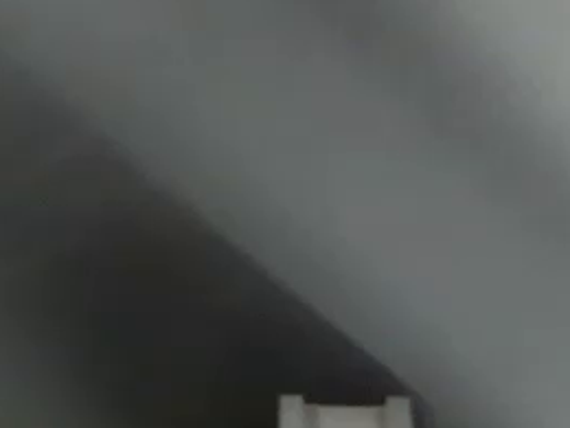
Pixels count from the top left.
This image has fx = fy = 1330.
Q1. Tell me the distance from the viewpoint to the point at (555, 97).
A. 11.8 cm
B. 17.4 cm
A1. A.

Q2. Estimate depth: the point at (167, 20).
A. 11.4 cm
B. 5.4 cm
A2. A.

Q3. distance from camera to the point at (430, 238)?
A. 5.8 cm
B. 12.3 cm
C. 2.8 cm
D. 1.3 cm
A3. B.

